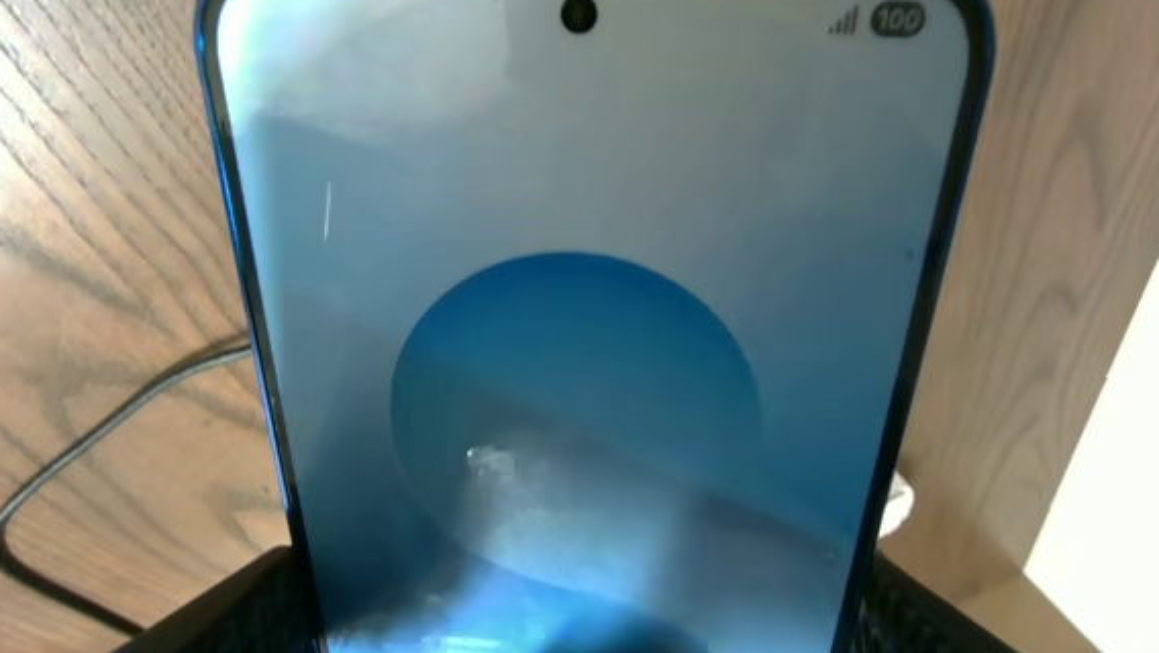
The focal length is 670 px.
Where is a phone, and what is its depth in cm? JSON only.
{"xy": [592, 192], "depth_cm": 6.6}
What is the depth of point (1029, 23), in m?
0.29
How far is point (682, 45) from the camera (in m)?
0.06
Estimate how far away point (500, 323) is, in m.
0.07
